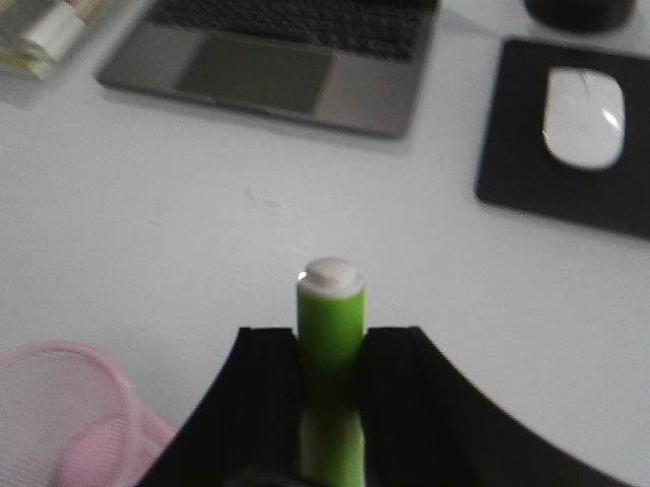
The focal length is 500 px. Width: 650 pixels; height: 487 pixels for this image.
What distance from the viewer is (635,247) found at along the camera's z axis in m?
0.368

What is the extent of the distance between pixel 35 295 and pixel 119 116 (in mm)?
192

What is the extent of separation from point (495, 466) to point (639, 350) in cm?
31.3

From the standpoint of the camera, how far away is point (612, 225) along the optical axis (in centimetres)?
37.7

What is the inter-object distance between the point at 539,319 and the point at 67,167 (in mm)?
399

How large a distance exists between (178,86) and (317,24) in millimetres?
162

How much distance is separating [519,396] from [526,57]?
0.341 m

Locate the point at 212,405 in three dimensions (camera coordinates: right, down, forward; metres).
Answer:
(-0.019, 0.030, 0.086)

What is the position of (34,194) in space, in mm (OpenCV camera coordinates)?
(-242, -32, 425)

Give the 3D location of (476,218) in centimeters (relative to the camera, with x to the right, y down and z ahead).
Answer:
(12.1, -1.0, 39.0)

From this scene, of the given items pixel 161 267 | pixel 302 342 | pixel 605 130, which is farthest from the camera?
pixel 605 130

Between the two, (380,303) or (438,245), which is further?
(438,245)

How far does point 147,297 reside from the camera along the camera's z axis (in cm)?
36.2

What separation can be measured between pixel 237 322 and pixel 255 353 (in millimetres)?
253

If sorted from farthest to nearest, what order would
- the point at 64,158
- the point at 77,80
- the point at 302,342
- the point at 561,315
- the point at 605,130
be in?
the point at 77,80 → the point at 64,158 → the point at 605,130 → the point at 561,315 → the point at 302,342

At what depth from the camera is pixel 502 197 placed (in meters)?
0.397

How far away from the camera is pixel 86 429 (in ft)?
0.962

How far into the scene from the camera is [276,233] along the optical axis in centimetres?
39.0

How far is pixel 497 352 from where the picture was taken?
0.327 m

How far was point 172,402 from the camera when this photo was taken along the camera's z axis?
0.316m

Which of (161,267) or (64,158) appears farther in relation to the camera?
(64,158)

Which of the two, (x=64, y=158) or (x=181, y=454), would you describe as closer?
(x=181, y=454)

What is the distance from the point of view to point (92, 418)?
0.287 meters
